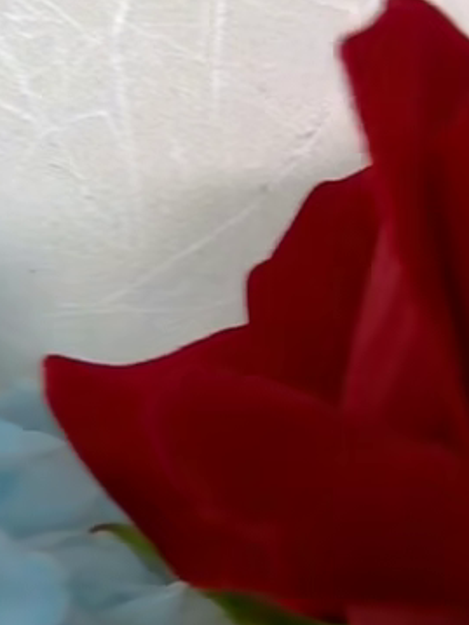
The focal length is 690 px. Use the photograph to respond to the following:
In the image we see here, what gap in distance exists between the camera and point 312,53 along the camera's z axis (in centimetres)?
8.4

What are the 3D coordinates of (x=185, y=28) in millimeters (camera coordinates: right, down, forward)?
(-6, -34, 86)

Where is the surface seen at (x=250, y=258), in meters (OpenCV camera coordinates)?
(0.002, -0.007, 0.089)

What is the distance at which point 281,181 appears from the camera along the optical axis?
3.42 inches

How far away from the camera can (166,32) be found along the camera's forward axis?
0.087m

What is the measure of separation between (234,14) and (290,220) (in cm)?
2.5

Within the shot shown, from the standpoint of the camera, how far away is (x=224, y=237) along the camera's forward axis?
89mm

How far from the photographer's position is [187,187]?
89mm

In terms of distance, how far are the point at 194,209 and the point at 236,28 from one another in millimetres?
22

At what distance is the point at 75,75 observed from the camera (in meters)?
0.089

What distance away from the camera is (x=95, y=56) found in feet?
0.290

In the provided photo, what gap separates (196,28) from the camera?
8.6 centimetres

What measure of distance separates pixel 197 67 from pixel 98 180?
19 mm

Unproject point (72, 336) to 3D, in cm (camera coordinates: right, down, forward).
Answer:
(-2.2, 0.3, 9.4)

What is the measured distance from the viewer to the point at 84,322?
93 millimetres
